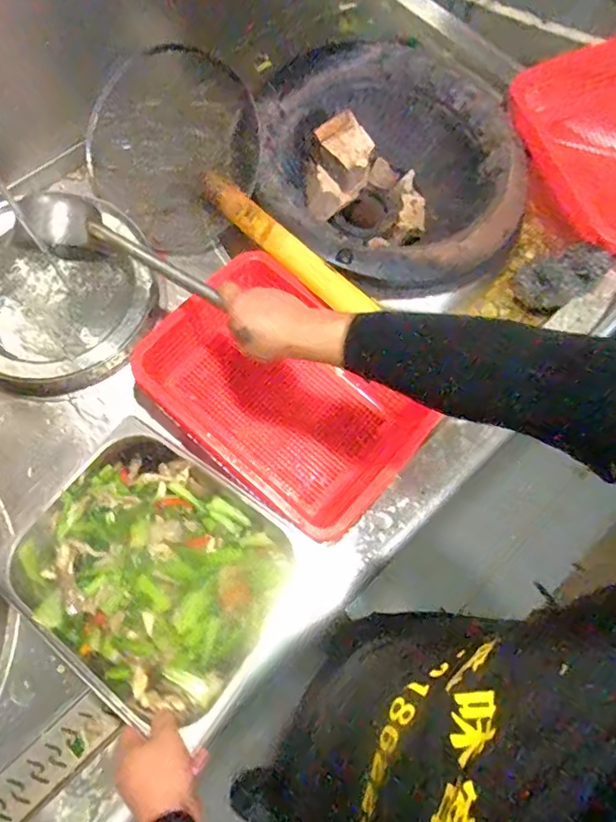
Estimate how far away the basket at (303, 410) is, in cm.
72.5
